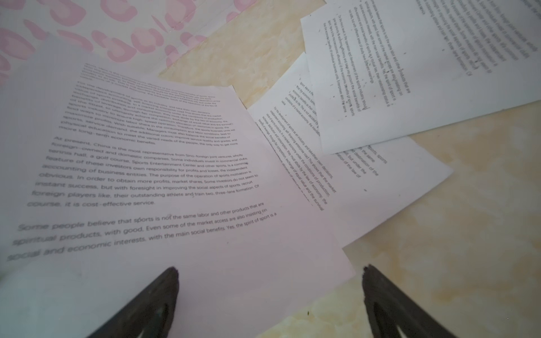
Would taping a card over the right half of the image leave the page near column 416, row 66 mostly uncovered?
no
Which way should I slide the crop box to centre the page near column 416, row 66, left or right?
right
